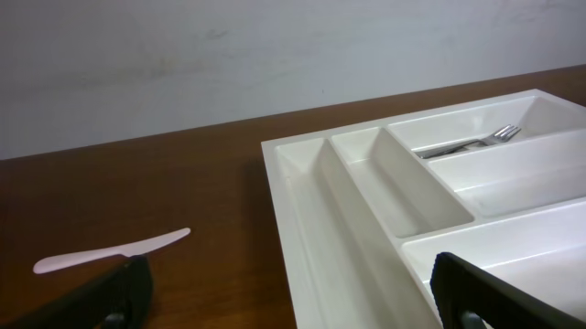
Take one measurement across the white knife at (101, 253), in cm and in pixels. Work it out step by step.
Real size: about 16.9 cm
Endpoints: (32, 268), (182, 237)
Apparent size = sqrt((182 - 32)^2 + (268 - 237)^2) = 153 px
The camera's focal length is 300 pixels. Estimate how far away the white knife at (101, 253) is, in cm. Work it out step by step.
Distance = focal length * real size / apparent size = 300 * 16.9 / 153 = 33.1 cm
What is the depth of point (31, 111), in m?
0.565
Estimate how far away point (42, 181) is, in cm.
50.8
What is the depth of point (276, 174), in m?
0.352
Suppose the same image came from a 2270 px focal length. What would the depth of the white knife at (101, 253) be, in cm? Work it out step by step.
Distance = focal length * real size / apparent size = 2270 * 16.9 / 153 = 250.7 cm
